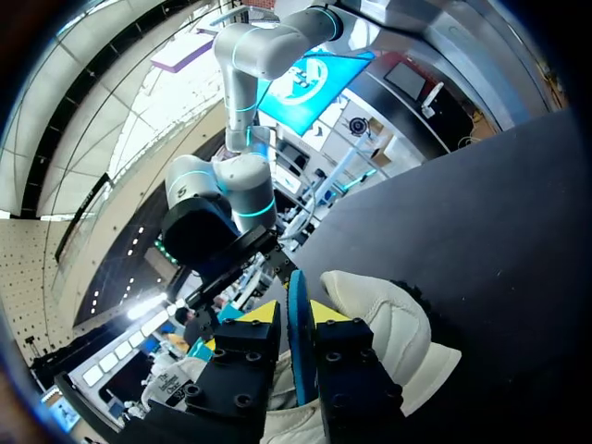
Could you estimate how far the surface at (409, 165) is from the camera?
163.4 cm
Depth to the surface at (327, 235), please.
70.6 cm
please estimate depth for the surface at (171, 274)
552.3 cm
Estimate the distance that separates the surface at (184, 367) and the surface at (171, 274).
690.4 cm
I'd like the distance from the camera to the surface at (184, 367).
10.9 cm
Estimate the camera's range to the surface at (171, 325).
477.3 cm
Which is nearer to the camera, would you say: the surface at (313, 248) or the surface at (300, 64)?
the surface at (313, 248)
